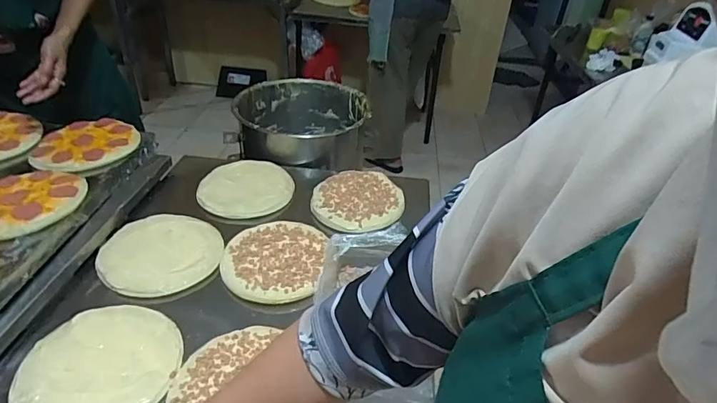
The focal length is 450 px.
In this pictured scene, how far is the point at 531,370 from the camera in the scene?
20.6 cm

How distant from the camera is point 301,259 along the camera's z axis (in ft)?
2.634

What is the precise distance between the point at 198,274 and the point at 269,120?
69.5cm

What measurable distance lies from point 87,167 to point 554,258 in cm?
89.8

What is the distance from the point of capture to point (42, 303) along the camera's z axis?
66.3 cm

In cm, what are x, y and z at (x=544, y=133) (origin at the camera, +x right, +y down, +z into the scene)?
(10.1, -3.7, 24.3)

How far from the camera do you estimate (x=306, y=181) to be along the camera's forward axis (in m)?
1.077

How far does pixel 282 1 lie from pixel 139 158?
5.390ft

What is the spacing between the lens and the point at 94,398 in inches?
22.54

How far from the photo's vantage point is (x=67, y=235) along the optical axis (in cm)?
76.5

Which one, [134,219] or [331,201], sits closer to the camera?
[134,219]

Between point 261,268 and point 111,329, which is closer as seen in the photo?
point 111,329

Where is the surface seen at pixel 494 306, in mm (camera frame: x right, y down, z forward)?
(75, 58, 247)

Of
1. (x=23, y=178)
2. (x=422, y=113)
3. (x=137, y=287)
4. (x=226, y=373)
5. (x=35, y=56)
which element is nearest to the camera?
(x=226, y=373)

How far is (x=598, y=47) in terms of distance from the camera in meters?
2.072

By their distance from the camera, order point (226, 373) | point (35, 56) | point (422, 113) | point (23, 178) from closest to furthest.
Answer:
point (226, 373) < point (23, 178) < point (35, 56) < point (422, 113)

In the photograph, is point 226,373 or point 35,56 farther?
point 35,56

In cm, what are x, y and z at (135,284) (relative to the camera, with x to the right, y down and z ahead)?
(-35.9, 13.4, 72.0)

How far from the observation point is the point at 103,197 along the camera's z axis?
817 mm

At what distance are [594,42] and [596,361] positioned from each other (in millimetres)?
2276

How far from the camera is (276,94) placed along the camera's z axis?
51.27 inches

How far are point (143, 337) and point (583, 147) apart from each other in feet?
2.125

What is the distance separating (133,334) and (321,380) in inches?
17.16
